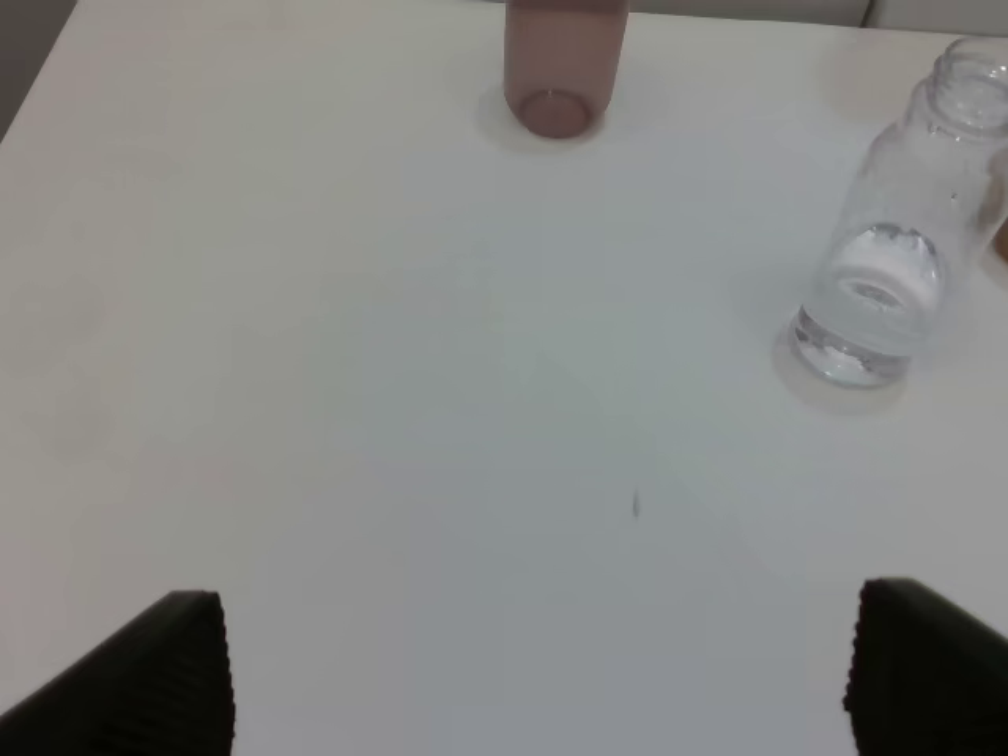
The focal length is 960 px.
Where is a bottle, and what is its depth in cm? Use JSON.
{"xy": [561, 43], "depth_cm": 50.9}
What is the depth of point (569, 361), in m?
0.452
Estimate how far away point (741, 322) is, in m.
0.473
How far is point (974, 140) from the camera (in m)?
0.363
